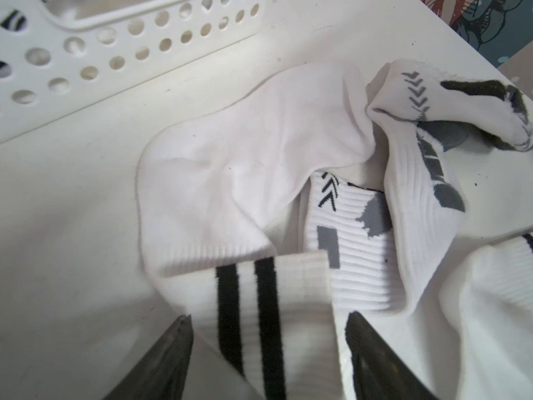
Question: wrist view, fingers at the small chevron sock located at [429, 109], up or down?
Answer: up

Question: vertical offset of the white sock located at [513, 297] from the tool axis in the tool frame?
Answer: 4 centimetres down

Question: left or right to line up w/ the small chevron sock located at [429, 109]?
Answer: right

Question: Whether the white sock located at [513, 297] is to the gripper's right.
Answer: yes

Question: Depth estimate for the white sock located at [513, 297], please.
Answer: approx. 15 centimetres

